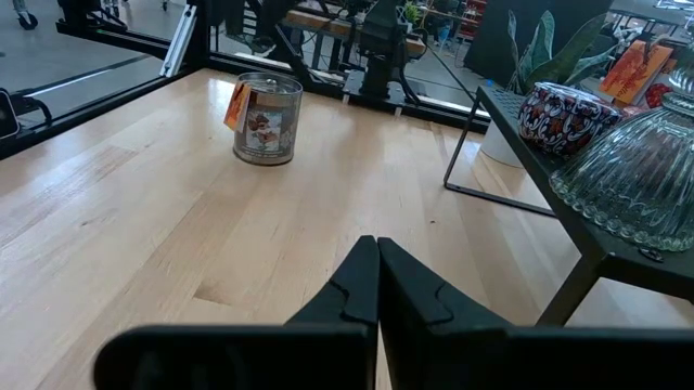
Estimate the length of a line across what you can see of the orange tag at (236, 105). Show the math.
True size ≈ 5.2 cm
Endpoints: (232, 129), (241, 82)
Size in the image = √((241 − 232)² + (129 − 82)²) = 48 px
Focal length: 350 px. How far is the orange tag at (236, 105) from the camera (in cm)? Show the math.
Depth = focal length × true size ÷ size in the image = 350 × 5.2 ÷ 48 = 37.9 cm
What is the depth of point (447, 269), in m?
0.33
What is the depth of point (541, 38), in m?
0.56
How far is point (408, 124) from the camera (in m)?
0.66
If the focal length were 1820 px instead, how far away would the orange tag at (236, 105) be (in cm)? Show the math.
Depth = focal length × true size ÷ size in the image = 1820 × 5.2 ÷ 48 = 197.2 cm
